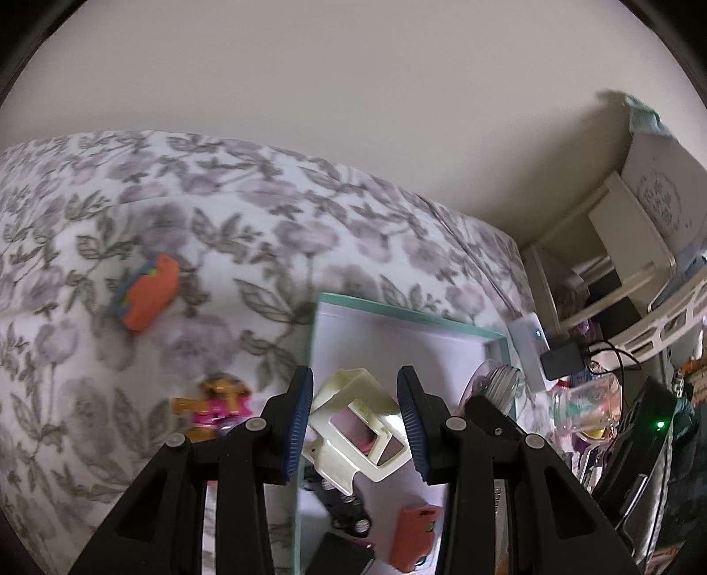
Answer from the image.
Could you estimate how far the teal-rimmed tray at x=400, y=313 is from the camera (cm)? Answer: 25.3 cm
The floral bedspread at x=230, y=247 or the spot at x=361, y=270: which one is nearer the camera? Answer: The floral bedspread at x=230, y=247
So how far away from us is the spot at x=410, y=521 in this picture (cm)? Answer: 17.0 cm
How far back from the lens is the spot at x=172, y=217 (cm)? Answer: 22.8 cm
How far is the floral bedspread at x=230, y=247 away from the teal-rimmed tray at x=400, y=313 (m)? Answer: 0.176 m
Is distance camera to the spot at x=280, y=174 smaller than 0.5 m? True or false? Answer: True
